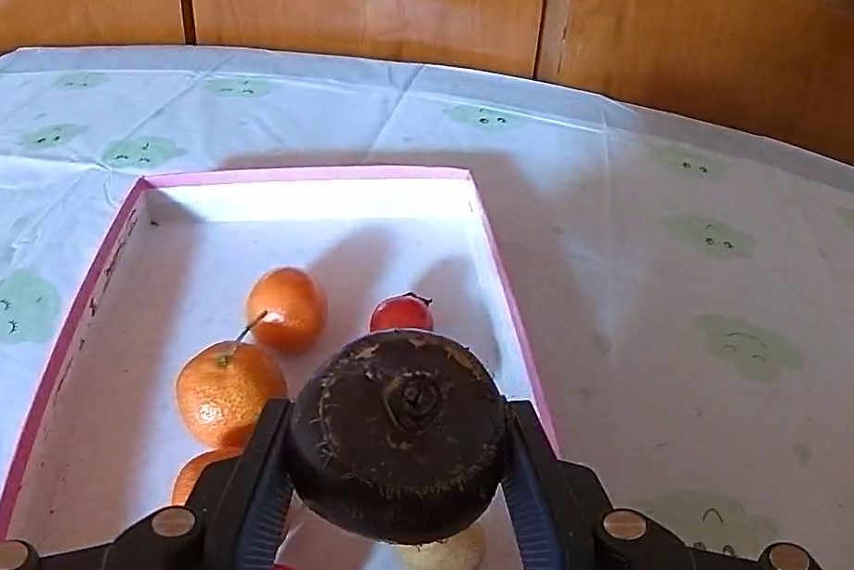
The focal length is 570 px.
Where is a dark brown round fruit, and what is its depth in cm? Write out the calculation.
Pixel: (401, 433)
Endpoints: (304, 387), (499, 485)
Size in the image = √((499 − 304)² + (485 − 387)²) = 218 px
True size ≈ 4.1 cm
Distance from the camera = focal length × true size ÷ size in the image = 570 × 4.1 ÷ 218 = 10.7 cm
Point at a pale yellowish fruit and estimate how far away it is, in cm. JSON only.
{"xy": [448, 556], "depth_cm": 15.7}
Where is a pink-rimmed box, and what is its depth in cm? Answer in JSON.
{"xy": [95, 285], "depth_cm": 23.6}
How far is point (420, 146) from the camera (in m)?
0.384
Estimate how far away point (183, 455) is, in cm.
19.8
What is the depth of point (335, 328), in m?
0.253
